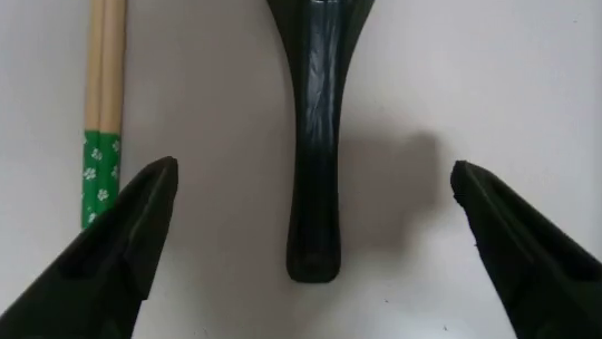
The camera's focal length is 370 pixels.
the glossy black spoon at (312, 224) depth (cm) = 13.7
the point at (546, 98) depth (cm) = 15.2
the point at (281, 29) depth (cm) = 13.3
the point at (473, 315) depth (cm) = 15.1
